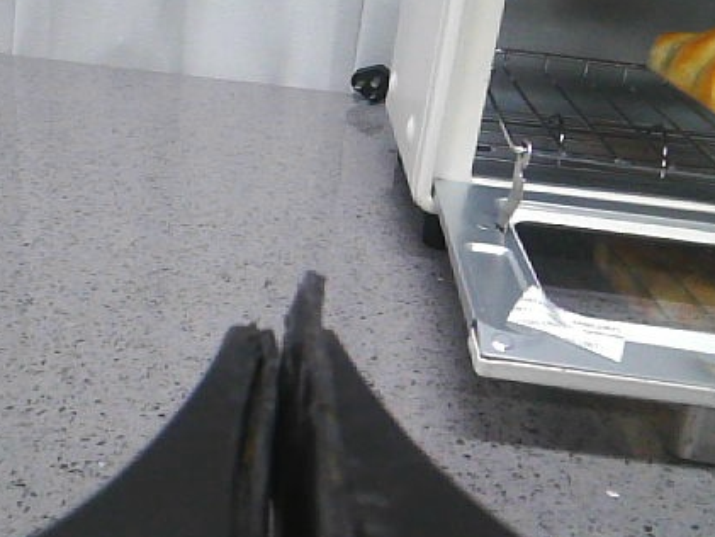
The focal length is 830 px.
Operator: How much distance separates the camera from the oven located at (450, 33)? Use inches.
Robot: 14.9 in.
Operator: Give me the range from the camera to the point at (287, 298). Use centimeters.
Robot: Depth: 37.2 cm.
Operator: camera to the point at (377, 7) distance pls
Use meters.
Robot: Close to 0.743 m.
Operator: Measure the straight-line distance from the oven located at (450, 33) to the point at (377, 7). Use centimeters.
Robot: That's roughly 38.7 cm.
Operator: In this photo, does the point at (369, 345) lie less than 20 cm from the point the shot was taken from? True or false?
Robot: false
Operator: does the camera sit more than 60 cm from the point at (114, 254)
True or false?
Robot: false
